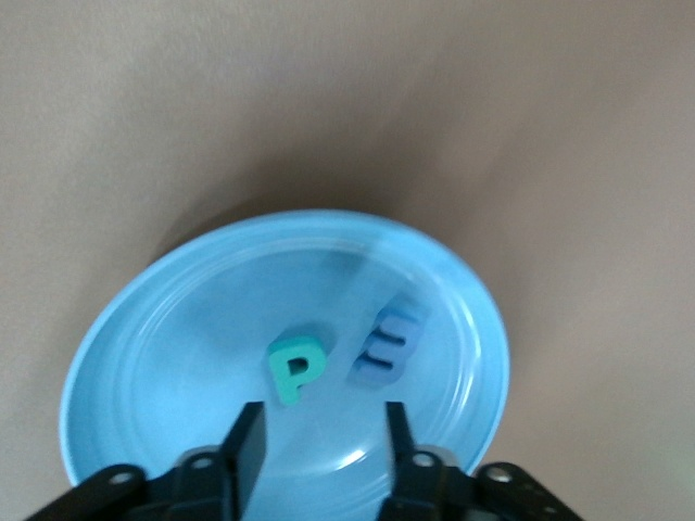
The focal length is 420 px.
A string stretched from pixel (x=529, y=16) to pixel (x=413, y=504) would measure 18.8 cm.
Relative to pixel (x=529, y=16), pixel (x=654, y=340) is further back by 8.3 cm.
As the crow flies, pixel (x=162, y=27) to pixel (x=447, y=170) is 12.5 cm.
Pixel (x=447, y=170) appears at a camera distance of 18.9 cm.
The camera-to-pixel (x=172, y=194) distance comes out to 16.5 cm.
